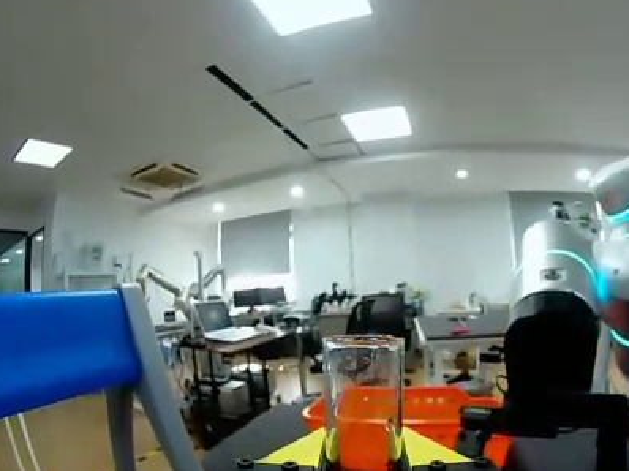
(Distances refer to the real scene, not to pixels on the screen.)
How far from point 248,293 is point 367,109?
4048 mm

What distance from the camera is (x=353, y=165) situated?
4.079 metres

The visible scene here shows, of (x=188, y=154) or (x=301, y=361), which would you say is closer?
(x=301, y=361)

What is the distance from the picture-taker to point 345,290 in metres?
5.371

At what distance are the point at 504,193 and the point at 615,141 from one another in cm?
224.7

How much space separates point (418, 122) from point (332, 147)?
1020 millimetres

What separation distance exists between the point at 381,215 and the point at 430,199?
82.9 cm

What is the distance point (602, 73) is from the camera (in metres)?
1.674

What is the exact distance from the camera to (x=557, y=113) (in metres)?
2.443

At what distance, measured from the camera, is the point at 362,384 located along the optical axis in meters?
0.080

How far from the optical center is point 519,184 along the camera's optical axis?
432.7 cm

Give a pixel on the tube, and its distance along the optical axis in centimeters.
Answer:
(365,383), 7.9 centimeters

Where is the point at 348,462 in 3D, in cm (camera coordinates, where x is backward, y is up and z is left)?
(-7.5, -6.0, -0.8)

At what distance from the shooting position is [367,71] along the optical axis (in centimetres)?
235.2

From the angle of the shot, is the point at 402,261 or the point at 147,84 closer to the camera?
the point at 147,84

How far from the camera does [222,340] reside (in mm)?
1954

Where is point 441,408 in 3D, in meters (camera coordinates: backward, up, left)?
(-0.459, -0.274, -0.202)

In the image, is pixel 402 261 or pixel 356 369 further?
pixel 402 261
